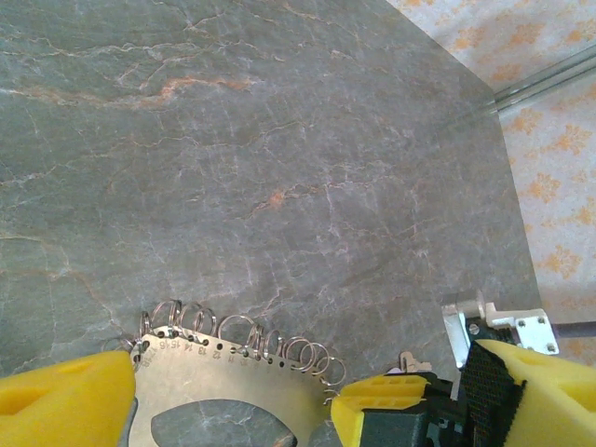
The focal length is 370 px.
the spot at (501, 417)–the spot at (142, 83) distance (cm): 26
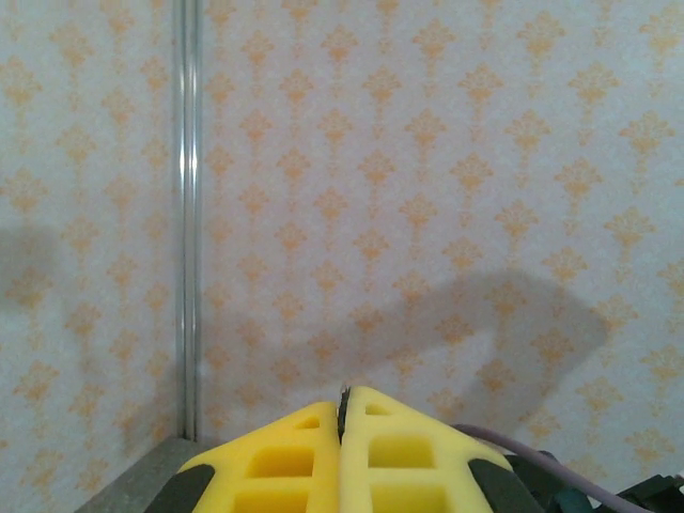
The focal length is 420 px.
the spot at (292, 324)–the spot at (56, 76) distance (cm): 49
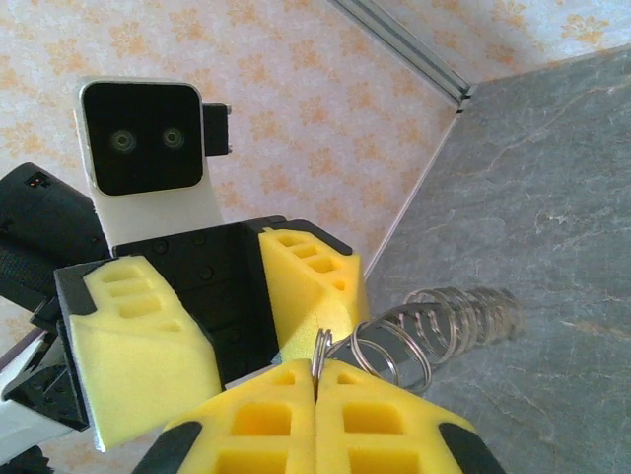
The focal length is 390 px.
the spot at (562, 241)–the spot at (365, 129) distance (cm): 43
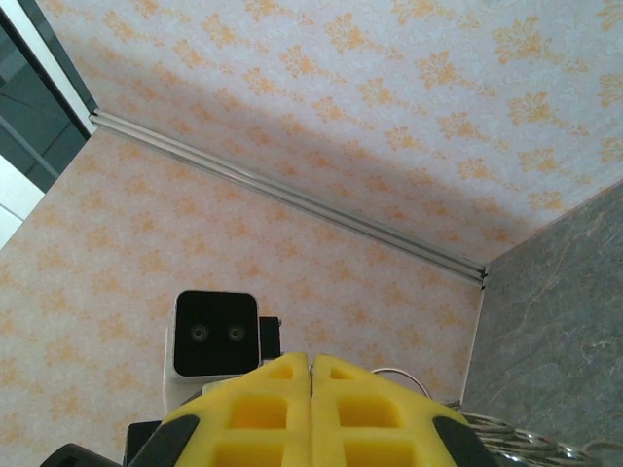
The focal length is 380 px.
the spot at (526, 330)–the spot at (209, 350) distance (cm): 54
